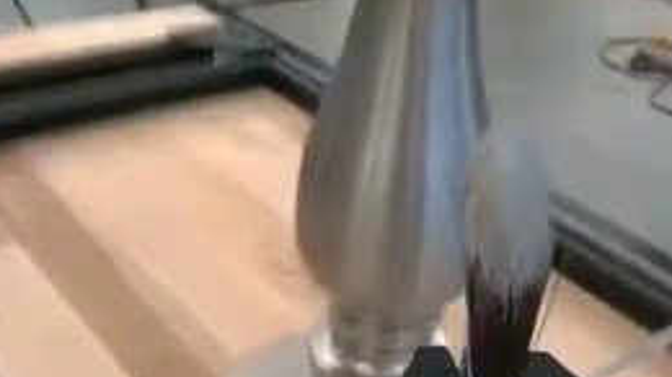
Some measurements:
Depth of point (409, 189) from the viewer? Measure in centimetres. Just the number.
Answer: 22.4
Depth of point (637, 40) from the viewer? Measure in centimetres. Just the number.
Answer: 339.0
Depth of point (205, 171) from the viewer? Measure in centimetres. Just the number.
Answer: 51.8
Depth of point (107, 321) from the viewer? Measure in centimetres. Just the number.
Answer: 39.1
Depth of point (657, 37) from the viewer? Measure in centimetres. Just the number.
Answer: 342.9
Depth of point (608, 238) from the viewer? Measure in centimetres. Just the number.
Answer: 46.1
